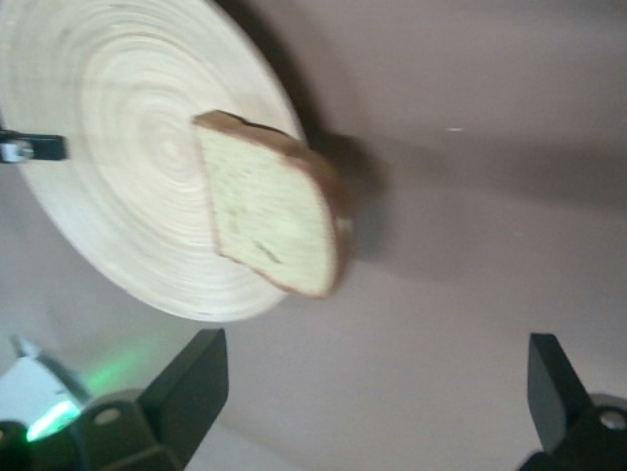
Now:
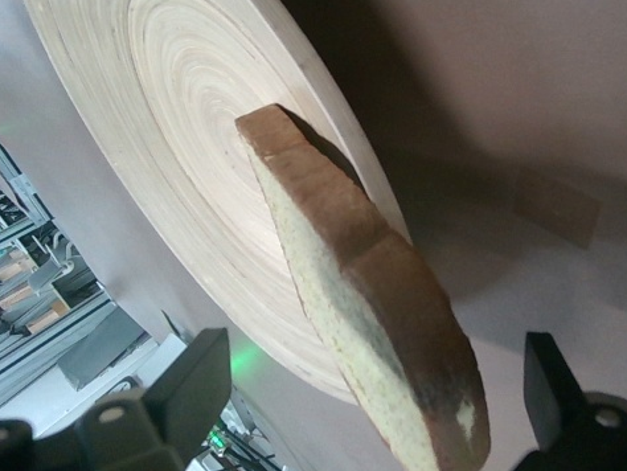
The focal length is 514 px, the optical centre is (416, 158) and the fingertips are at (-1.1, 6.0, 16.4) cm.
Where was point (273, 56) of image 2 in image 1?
[227, 77]
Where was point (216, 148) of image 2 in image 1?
[143, 153]
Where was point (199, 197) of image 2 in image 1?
[112, 197]
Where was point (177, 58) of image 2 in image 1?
[129, 87]
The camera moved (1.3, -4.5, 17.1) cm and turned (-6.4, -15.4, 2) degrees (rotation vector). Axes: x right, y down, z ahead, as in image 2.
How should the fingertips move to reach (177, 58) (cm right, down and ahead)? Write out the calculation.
In image 1: (129, 87)
Lens distortion: small
Corrected for the turn = (129, 87) rotated by (6.4, 15.4, -2) degrees = (283, 45)
Disparity in x = 283 - 177 = 106 px
Pixels from centre = 283 - 416 = -133 px
Depth = (focal length × move right - pixels from centre × move ahead) / disparity = (514 × 1.3 - (-133) × 17.1) / 106 = (668.2 - (-2274.3)) / 106 = 2942.5 / 106 = 27.8 cm
Right of the camera = (x - centre x) × depth / focal length = (177 - 416) × 27.8 / 514 = -12.9 cm
Down from the camera = (y - centre y) × depth / focal length = (58 - 158) × 27.8 / 514 = -5.4 cm
From the fingertips = (right, down, depth) - fingertips = (-12.9, -5.4, 27.8) - (-1.1, 6.0, 16.4) = (-11.8, -11.4, 11.4) cm
Between the fingers? no
